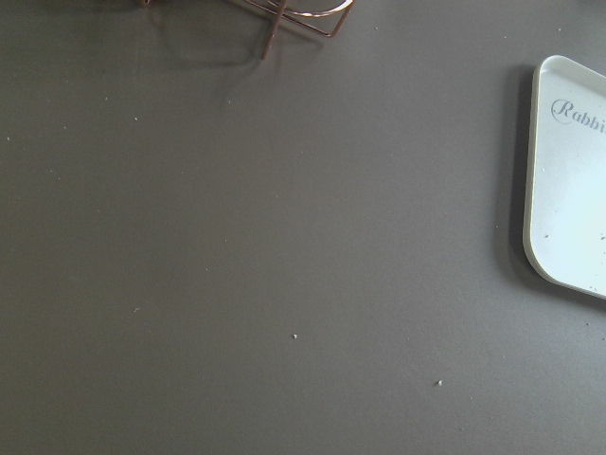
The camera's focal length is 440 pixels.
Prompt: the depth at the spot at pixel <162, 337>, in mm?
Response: 265

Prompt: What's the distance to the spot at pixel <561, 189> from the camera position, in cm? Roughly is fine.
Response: 39

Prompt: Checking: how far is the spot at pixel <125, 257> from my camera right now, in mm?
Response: 269

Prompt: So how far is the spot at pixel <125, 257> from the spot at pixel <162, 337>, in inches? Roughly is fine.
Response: 2

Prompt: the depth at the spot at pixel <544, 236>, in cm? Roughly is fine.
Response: 37

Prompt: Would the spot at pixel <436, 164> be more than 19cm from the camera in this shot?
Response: yep

